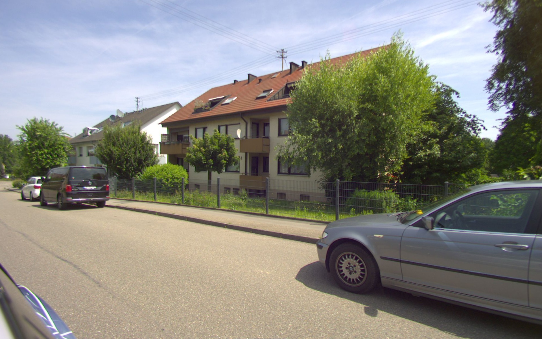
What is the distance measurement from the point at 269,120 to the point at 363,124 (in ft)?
38.2

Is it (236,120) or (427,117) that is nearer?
(427,117)

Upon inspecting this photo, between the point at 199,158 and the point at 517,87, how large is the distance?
604 inches

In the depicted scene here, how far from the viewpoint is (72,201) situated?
40.8ft

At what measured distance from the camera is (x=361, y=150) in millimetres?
11013

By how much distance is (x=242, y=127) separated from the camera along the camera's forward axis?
22364mm

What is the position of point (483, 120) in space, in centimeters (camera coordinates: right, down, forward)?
(950, -203, 1233)

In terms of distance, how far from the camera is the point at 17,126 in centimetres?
3607

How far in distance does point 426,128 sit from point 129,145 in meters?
20.7

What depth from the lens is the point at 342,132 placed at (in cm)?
1131

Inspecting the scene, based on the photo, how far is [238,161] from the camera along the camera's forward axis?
1785 cm

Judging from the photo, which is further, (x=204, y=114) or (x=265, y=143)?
(x=204, y=114)

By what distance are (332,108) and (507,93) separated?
7414mm

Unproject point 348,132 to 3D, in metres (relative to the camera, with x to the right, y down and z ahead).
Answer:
(3.44, -1.48, 11.87)

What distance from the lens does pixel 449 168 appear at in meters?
11.0

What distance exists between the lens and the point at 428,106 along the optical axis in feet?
41.4

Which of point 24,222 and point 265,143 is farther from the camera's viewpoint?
point 265,143

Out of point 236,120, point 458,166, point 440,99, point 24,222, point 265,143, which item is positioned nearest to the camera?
point 24,222

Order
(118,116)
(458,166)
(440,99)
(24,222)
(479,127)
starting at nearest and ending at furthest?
(24,222), (458,166), (479,127), (440,99), (118,116)

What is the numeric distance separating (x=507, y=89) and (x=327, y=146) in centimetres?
822

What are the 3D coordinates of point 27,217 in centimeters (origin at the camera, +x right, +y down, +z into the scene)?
(-883, 176, 1040)

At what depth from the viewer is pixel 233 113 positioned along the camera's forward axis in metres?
21.9

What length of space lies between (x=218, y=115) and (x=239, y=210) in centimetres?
1421
